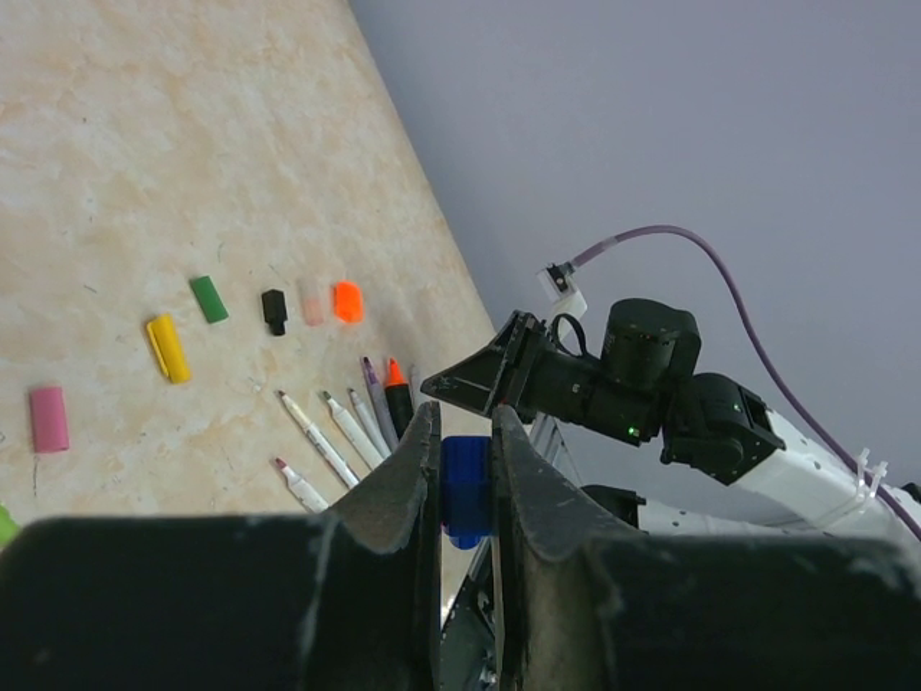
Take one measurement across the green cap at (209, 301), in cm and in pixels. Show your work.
Real span ≈ 3.1 cm
Endpoints: (198, 278), (219, 321)
Apparent span = √((219 − 198)² + (321 − 278)²) = 48 px
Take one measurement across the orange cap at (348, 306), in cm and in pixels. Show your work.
Real span ≈ 3.5 cm
Endpoints: (348, 282), (348, 321)
Apparent span = 321 − 282 = 39 px
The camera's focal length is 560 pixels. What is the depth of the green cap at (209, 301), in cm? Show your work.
Depth = focal length × real span / apparent span = 560 × 3.1 / 48 = 36.2 cm
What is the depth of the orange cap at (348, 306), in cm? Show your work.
Depth = focal length × real span / apparent span = 560 × 3.5 / 39 = 50.3 cm
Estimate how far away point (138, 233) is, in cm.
34.6
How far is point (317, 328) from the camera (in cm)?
46.7
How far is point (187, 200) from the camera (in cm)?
38.7
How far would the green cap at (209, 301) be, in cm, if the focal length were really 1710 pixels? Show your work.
Depth = focal length × real span / apparent span = 1710 × 3.1 / 48 = 110.4 cm
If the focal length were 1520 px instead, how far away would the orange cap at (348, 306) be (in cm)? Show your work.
Depth = focal length × real span / apparent span = 1520 × 3.5 / 39 = 136.4 cm
